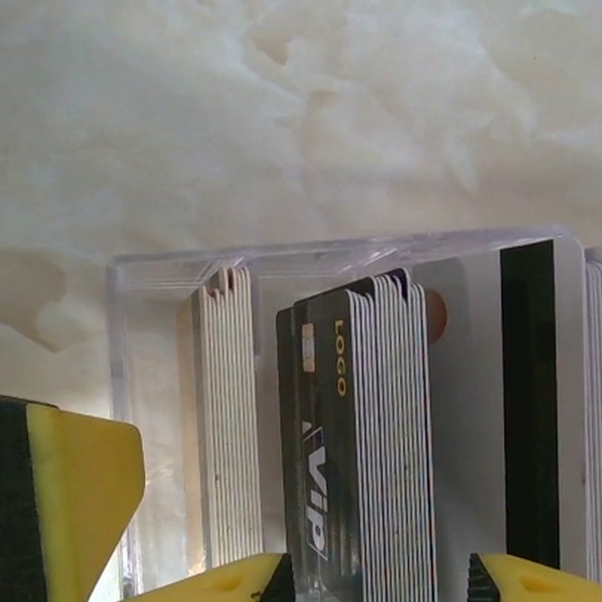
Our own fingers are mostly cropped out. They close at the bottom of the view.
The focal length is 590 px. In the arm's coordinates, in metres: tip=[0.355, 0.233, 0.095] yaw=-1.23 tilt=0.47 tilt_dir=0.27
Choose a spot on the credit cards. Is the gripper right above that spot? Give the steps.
Credit cards: pixel (365, 445)
Where the gripper would land: (379, 552)
Offset right in the picture ~ -0.002 m
Offset up in the picture ~ 0.020 m
Picture right, in the arm's axes = (cos(yaw), sin(yaw)) = (cos(-1.23), sin(-1.23)) = (0.334, -0.942)
Picture up, in the arm's axes = (-sin(yaw), cos(yaw)) = (0.942, 0.334)
Move = offset right * picture right + offset up * picture up = -0.002 * (0.334, -0.942) + 0.020 * (0.942, 0.334) = (0.018, 0.009) m
Goal = tip + move = (0.355, 0.233) + (0.018, 0.009) = (0.373, 0.242) m
Distance to move = sqrt(0.018**2 + 0.009**2) = 0.02012 m
Lined up (within 0.02 m)? 0.02012 >= 0.02, so no
